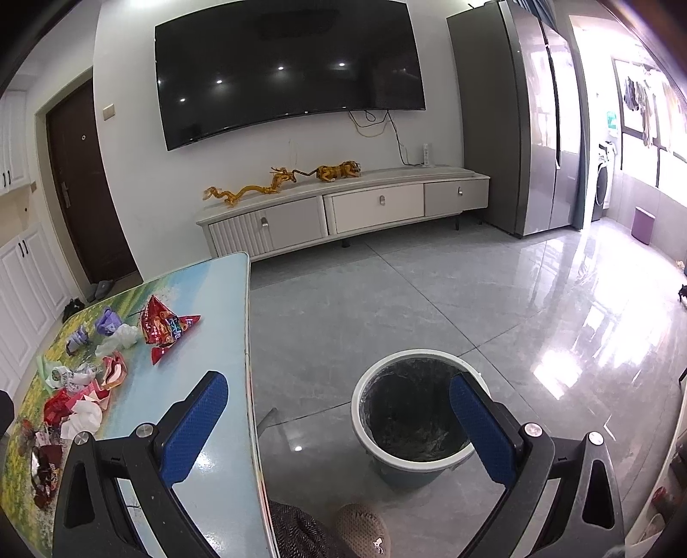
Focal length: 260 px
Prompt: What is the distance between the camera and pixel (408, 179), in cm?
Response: 135.8 centimetres.

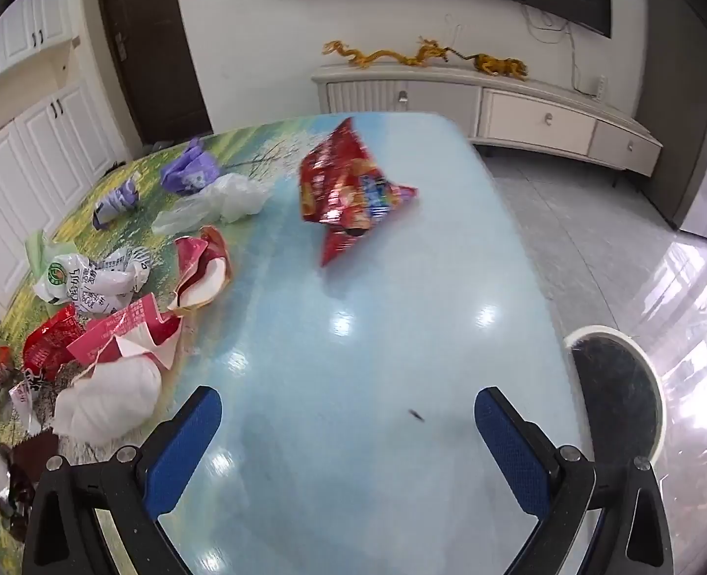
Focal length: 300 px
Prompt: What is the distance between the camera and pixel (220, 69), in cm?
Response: 108.9 centimetres.

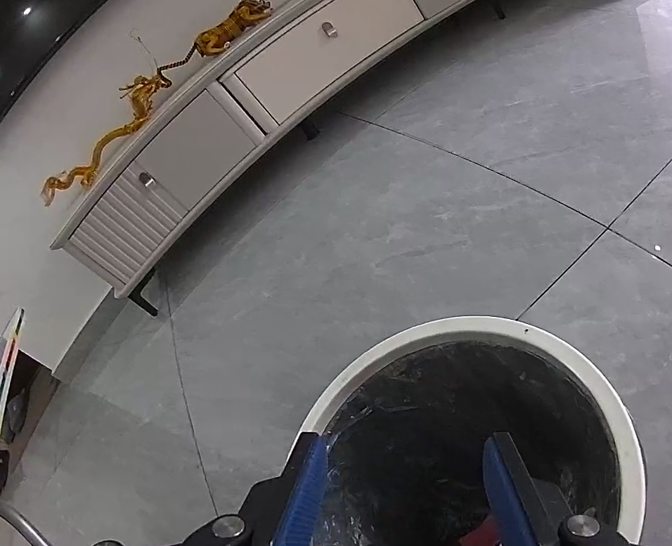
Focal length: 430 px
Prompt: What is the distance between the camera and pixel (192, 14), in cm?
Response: 116.3 centimetres.

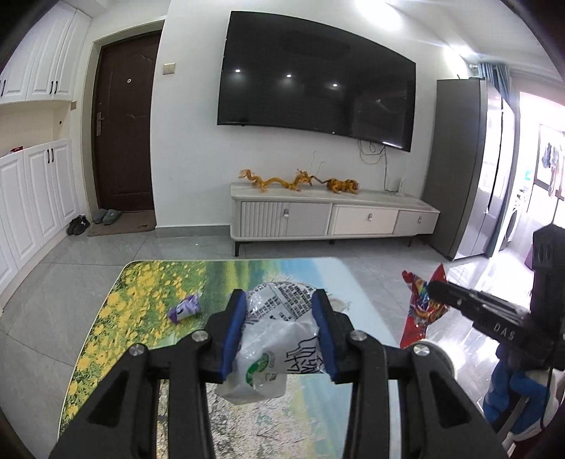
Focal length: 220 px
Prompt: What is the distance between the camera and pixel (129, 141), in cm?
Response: 161.6 centimetres.

